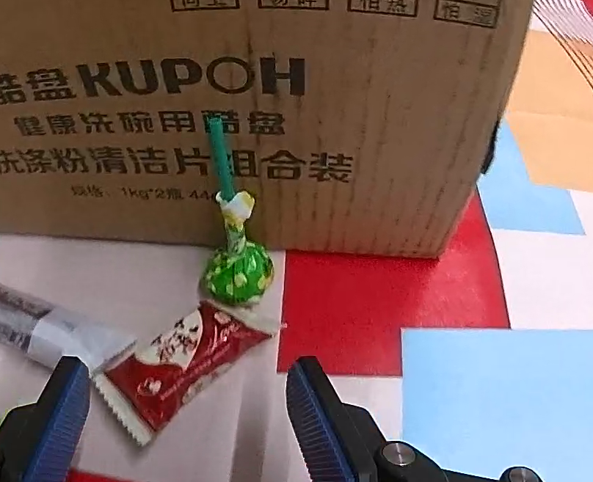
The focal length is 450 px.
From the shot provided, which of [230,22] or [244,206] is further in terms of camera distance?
[244,206]

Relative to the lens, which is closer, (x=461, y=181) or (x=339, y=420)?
(x=339, y=420)

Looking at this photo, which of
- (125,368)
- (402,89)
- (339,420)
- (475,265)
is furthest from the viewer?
(475,265)

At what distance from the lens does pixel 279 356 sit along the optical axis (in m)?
0.163

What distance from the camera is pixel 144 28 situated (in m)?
0.101

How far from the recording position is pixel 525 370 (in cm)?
16.1

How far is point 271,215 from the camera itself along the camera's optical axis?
165 mm

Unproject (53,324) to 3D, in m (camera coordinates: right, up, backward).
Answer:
(-0.090, -0.032, -0.151)

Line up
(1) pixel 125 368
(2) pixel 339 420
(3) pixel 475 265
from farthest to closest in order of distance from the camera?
(3) pixel 475 265 > (1) pixel 125 368 > (2) pixel 339 420

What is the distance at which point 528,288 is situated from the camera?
0.599 feet

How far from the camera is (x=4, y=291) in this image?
16.1 centimetres

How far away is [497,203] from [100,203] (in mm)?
183

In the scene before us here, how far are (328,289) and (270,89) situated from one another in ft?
0.291

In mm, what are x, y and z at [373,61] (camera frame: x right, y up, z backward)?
(21, 45, -109)

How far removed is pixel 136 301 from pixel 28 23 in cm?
11.6

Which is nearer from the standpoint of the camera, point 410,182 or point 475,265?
point 410,182

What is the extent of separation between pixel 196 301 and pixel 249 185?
0.178 ft

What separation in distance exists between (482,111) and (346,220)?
65 millimetres

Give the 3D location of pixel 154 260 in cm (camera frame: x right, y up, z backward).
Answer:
(-6.0, -0.8, -18.5)

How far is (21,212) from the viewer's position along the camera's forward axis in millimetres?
171

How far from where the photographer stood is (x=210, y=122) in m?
0.127

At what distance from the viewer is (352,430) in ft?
0.295

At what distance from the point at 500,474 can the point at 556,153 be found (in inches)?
7.14
